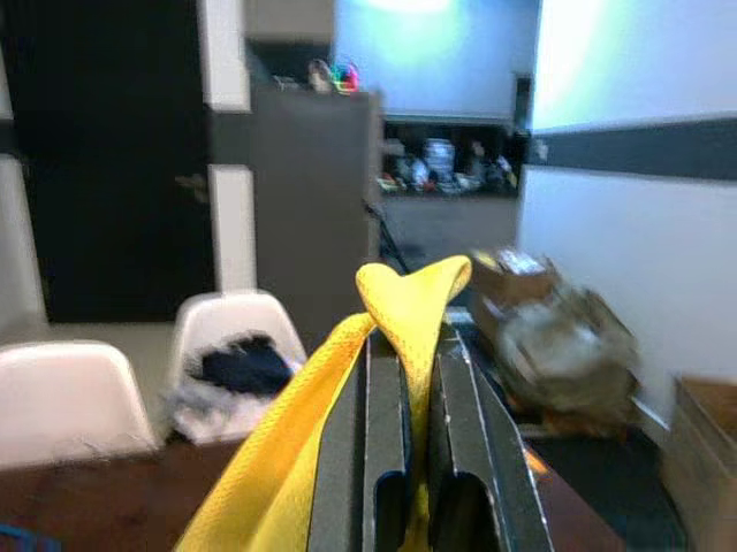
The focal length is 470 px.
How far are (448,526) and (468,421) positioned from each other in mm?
16

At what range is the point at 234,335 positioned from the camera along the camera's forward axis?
1.091 metres

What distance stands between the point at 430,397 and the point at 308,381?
0.114 feet

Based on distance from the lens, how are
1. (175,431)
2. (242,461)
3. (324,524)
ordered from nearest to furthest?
(324,524) < (242,461) < (175,431)

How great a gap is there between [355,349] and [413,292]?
1.9 centimetres

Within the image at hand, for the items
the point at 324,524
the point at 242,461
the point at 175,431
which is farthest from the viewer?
the point at 175,431

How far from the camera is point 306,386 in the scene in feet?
0.353

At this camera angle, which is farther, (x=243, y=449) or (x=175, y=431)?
(x=175, y=431)

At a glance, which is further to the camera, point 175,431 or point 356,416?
point 175,431

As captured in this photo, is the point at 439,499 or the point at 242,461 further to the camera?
the point at 242,461

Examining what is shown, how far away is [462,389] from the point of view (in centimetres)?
7.9

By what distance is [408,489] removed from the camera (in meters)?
0.074

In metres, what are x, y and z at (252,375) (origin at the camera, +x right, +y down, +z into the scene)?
(-0.236, 0.206, 0.950)

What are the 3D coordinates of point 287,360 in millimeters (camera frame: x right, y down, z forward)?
(-184, 194, 1052)

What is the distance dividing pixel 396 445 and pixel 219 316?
108.3 cm

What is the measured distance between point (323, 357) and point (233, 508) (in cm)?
3.8

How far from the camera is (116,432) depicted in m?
0.767

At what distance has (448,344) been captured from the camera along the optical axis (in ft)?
0.293

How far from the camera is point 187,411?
3.057 ft

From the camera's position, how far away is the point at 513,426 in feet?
0.250

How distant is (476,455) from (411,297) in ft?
0.122

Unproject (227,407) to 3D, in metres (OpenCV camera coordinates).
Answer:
(-0.280, 0.264, 0.920)

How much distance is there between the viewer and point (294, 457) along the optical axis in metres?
0.105
